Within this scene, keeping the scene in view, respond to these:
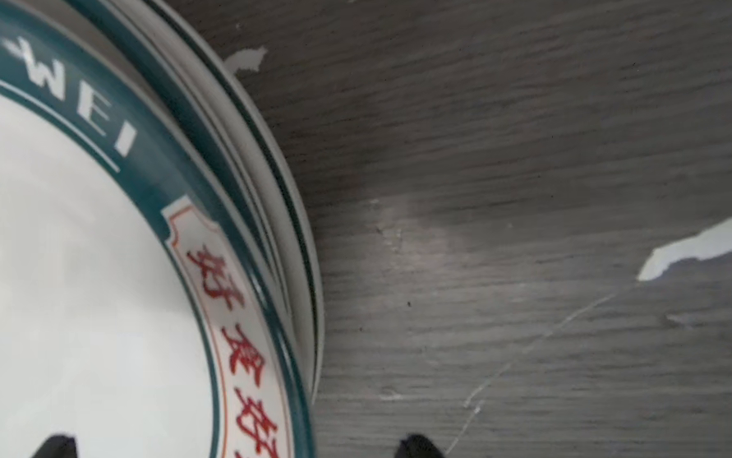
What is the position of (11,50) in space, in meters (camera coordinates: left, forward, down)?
(0.064, 0.086, -0.029)

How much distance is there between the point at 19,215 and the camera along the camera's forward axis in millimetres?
113

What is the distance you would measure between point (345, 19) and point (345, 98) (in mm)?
17

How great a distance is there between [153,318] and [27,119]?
47mm

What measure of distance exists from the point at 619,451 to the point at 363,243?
78 mm

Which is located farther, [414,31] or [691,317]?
[691,317]

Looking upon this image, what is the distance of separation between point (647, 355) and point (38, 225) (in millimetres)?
143

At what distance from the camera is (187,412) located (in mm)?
122

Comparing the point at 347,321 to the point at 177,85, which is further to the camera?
the point at 347,321

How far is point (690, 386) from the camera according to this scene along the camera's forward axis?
0.151 m

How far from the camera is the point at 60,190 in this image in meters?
0.107

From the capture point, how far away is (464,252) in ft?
0.472

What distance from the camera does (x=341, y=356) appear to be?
6.34 inches

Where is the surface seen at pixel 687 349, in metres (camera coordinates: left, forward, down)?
(-0.069, 0.148, 0.023)

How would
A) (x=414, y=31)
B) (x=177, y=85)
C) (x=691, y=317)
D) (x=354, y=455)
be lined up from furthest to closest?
(x=354, y=455)
(x=691, y=317)
(x=414, y=31)
(x=177, y=85)

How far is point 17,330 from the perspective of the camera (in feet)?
0.425

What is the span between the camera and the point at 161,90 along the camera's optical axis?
0.092m

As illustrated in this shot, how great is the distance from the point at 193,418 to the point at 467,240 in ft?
0.243

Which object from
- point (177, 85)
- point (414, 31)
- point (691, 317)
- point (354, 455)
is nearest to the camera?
point (177, 85)

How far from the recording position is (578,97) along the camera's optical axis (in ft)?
0.414

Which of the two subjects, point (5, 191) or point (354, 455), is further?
point (354, 455)

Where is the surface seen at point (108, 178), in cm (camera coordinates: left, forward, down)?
(5.0, 9.9, -0.9)

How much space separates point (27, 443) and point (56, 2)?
115mm
